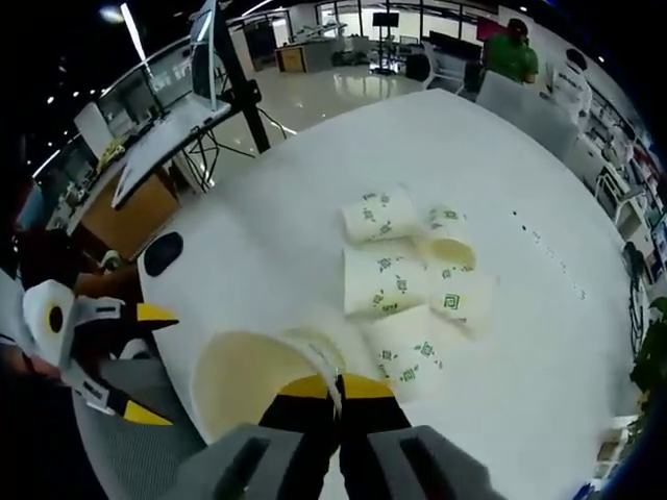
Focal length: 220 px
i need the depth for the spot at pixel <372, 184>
That's 345 mm.
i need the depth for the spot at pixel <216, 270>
That's 297 mm.
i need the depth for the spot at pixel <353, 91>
That's 2182 mm.
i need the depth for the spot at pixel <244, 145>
That's 1725 mm.
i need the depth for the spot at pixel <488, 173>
That's 351 mm.
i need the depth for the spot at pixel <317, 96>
That's 2166 mm.
